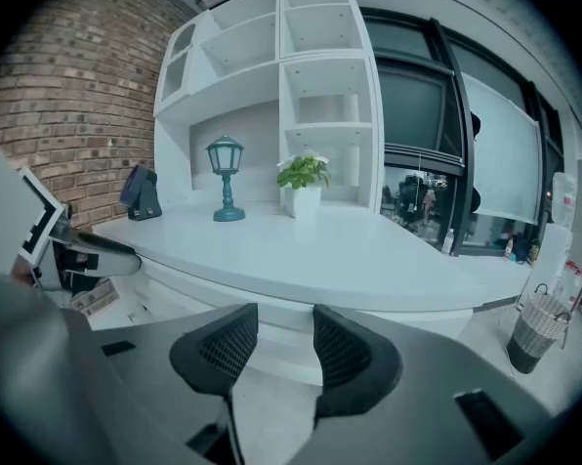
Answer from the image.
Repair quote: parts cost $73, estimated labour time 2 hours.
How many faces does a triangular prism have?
A triangular prism has five faces.
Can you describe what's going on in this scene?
A gripper faces a white desk with built-in shelving above it, and a few small items, including a lantern-style lamp and a potted plant, sit on the desktop. There is a brick wall on the left and dark-framed windows on the right. A woven basket stands on the floor near the windows.
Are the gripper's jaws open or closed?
Open.
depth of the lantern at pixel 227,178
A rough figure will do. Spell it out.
thirty centimetres
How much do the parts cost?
$73
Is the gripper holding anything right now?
No, it's empty.
